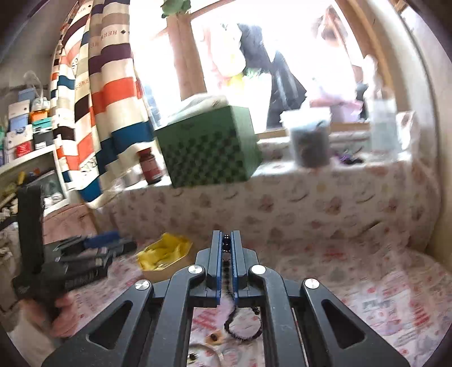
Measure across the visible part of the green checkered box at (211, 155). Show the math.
Actual span: about 13.0 cm
Opposite edges: (200, 114), (219, 183)
Apparent span = sqrt((219 - 200)^2 + (183 - 114)^2) = 72 px
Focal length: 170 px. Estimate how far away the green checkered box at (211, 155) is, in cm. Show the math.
Distance from the camera = focal length * actual span / apparent span = 170 * 13.0 / 72 = 30.7 cm
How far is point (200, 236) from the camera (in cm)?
42.7
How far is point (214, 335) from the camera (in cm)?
17.0
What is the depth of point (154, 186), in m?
0.435
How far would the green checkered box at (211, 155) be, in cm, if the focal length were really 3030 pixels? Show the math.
Distance from the camera = focal length * actual span / apparent span = 3030 * 13.0 / 72 = 547.1 cm
